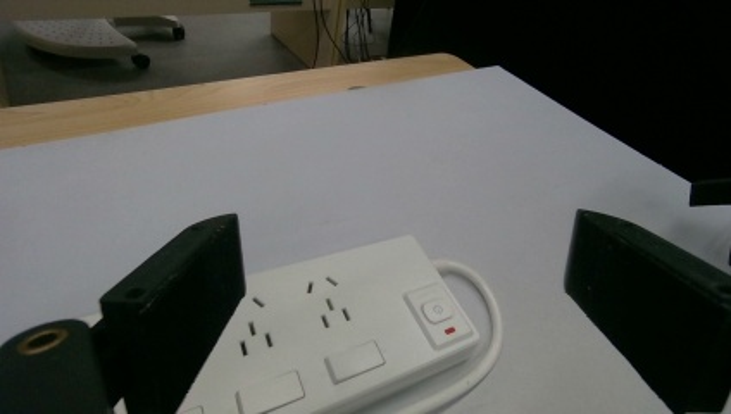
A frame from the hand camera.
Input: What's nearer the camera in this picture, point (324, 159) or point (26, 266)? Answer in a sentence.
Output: In the comparison between point (324, 159) and point (26, 266), the closer to the camera is point (26, 266).
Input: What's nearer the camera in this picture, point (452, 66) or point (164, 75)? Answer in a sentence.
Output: In the comparison between point (452, 66) and point (164, 75), the closer to the camera is point (452, 66).
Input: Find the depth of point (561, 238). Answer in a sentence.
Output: In this image, the depth of point (561, 238) is roughly 32.9cm.
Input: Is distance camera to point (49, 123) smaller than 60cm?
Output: Yes
